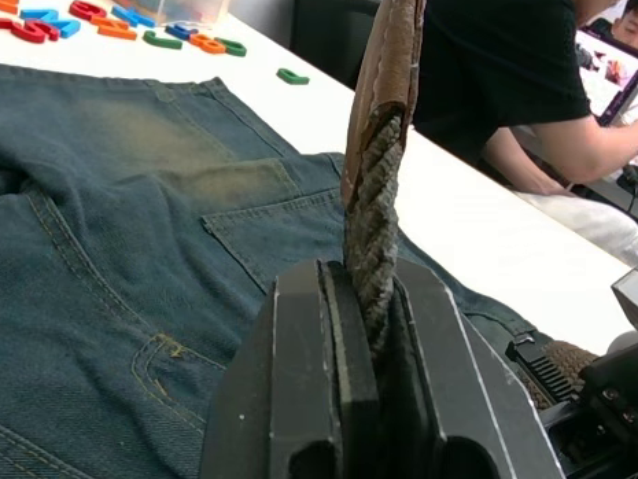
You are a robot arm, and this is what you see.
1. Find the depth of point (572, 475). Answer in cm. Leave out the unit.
19.1
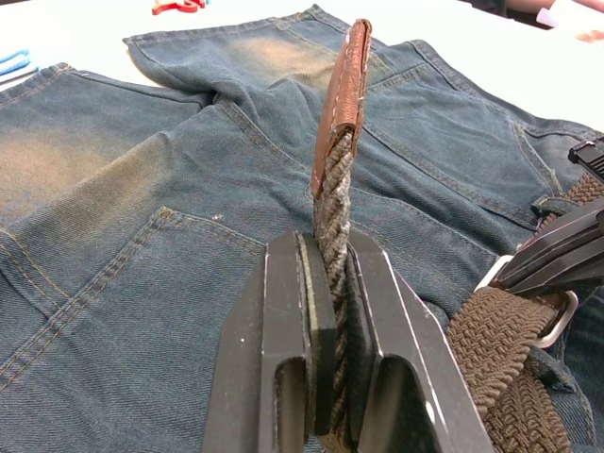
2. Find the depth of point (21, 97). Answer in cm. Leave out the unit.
33.2
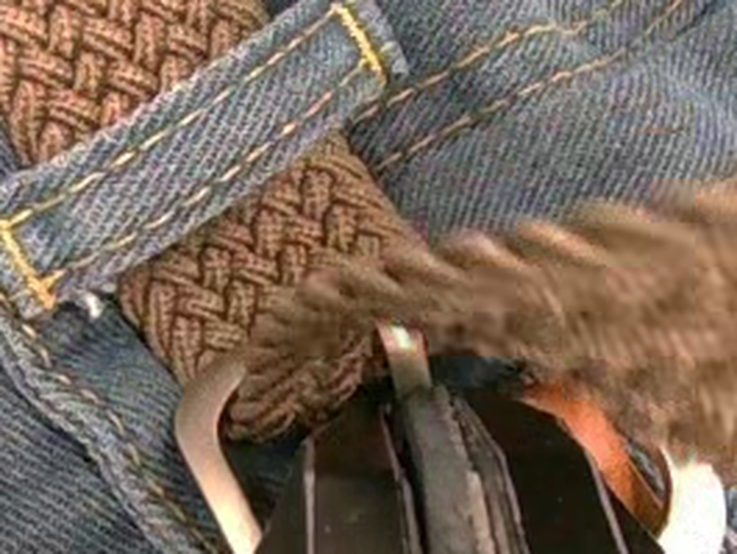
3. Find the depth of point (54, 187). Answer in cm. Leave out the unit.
10.2
